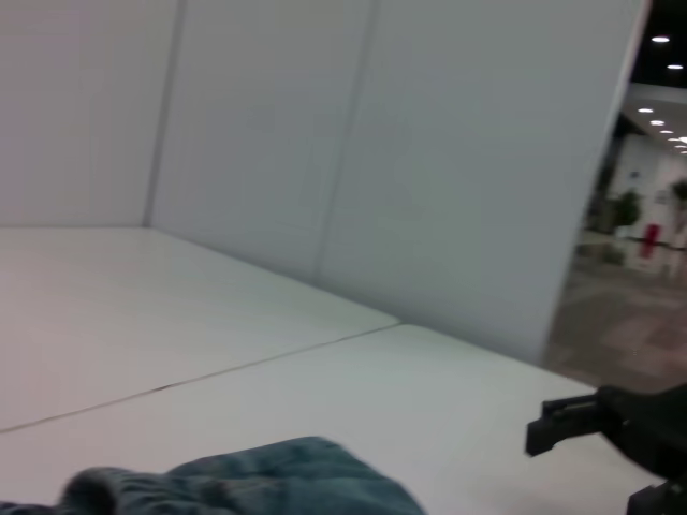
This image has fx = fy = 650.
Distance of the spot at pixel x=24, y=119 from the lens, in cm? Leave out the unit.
103.2
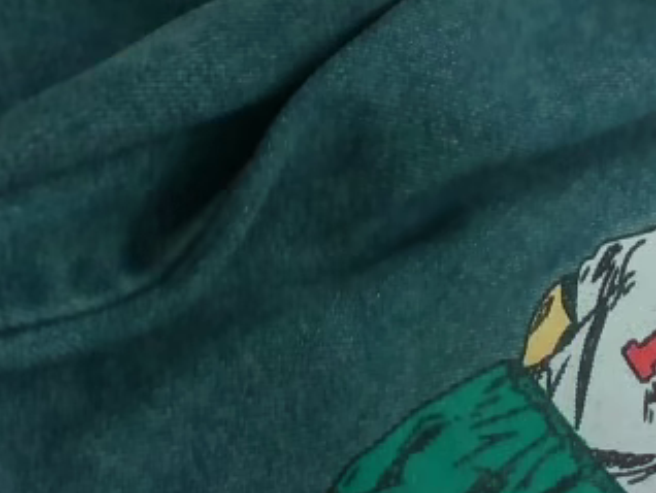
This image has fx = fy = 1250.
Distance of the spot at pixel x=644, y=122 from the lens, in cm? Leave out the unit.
27.8
